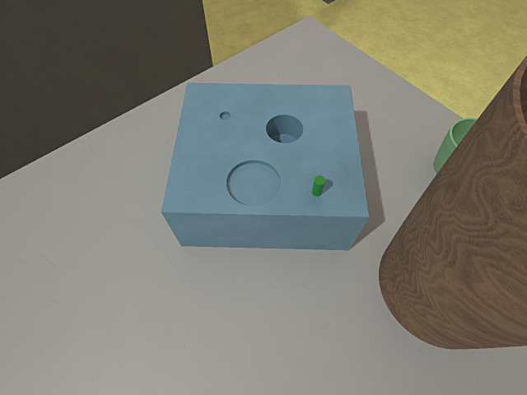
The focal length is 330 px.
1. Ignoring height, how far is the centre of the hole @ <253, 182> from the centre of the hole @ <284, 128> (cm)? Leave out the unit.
6
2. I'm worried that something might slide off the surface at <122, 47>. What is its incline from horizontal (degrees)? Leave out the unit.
90
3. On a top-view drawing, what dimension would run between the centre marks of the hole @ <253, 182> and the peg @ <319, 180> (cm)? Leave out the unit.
5
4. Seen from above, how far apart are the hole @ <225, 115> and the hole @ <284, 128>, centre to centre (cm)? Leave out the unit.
5
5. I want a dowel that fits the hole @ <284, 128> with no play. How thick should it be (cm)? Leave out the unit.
3
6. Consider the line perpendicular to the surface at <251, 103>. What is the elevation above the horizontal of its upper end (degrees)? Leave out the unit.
90
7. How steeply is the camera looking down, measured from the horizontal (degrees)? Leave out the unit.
60
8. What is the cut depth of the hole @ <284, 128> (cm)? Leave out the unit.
3
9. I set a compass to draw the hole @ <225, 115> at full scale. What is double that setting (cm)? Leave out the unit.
1
